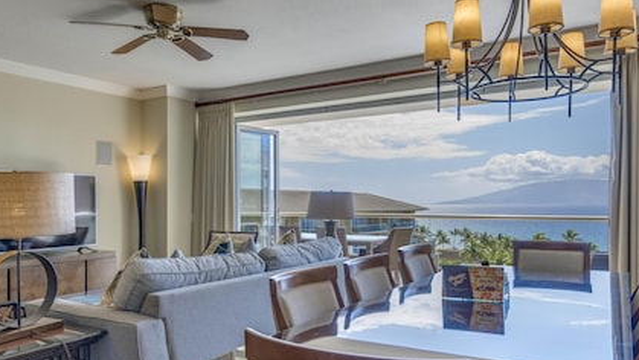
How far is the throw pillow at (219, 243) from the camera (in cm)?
400.8
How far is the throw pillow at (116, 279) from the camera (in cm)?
265.8
